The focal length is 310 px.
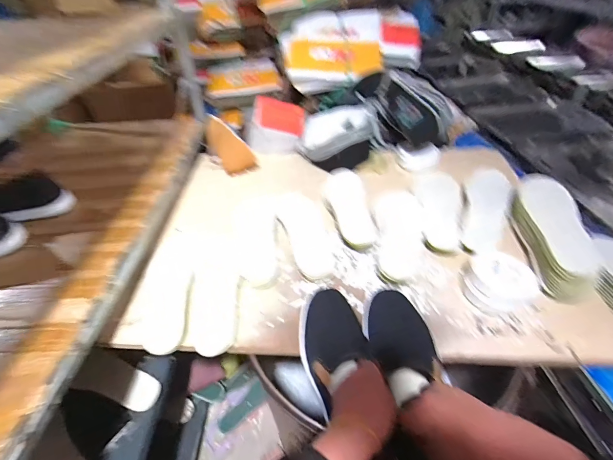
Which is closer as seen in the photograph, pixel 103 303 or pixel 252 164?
pixel 103 303

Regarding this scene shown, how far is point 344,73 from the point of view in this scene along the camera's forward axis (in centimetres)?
105.1

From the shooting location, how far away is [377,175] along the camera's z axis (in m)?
0.812

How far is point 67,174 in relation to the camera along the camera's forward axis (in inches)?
28.23

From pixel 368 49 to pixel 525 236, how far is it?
2.512ft

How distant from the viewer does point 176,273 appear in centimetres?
60.5

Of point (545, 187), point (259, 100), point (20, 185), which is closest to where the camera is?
point (20, 185)

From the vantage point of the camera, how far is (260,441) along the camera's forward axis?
3.055 ft

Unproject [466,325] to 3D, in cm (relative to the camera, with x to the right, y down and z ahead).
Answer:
(26.2, 15.7, 51.1)

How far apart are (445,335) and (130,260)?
563 millimetres

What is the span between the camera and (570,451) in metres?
0.264

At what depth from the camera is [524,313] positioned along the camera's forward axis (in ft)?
1.715

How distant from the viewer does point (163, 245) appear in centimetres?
66.8

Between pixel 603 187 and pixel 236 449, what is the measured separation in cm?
183.9

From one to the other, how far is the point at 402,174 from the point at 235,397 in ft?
2.796

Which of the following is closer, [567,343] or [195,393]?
[567,343]

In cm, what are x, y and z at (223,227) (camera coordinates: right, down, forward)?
(-19.0, -0.6, 70.3)

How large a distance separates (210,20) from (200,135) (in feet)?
2.675

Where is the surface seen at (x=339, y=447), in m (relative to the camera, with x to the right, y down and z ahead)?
(0.032, 0.209, 0.297)

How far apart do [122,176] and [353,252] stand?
0.579 m

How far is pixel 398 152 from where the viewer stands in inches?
34.78

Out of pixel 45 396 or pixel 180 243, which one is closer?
pixel 45 396

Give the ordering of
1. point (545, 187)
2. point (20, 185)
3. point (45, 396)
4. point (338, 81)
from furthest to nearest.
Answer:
point (338, 81) > point (545, 187) > point (20, 185) > point (45, 396)
